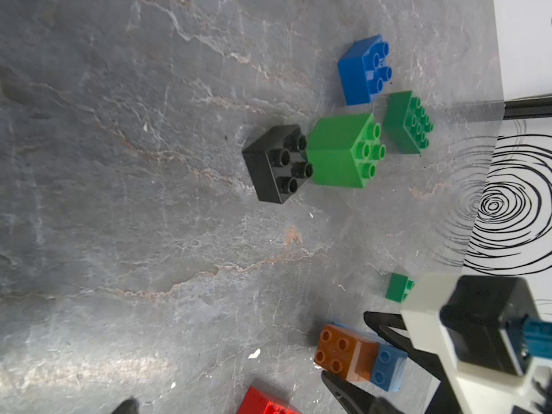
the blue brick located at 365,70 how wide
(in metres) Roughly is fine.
0.04 m
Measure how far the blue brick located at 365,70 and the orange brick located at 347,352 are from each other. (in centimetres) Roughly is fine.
20 cm
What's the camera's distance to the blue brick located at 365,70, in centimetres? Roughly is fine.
21 cm
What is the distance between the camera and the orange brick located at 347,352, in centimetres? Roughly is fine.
24 cm
